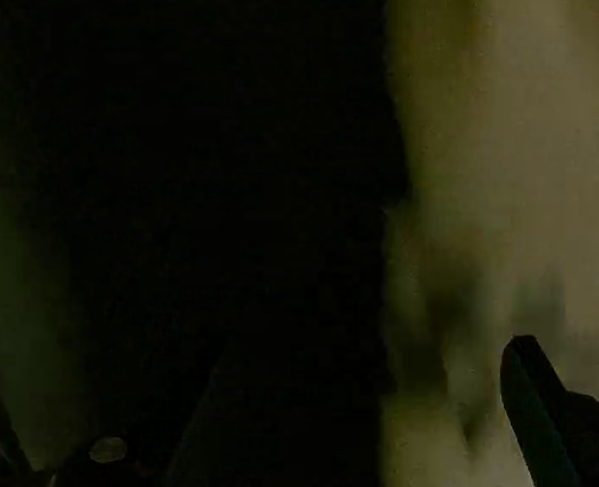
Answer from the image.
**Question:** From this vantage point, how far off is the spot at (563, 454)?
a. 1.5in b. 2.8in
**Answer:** b

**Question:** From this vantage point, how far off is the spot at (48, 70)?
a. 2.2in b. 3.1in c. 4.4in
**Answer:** c

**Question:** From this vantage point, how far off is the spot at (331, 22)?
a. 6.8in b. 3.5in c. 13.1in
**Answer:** b

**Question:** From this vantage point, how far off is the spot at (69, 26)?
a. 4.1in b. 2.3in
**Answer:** a

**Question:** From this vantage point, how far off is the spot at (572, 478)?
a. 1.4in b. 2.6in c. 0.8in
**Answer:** b

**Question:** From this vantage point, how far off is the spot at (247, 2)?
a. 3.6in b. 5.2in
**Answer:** a

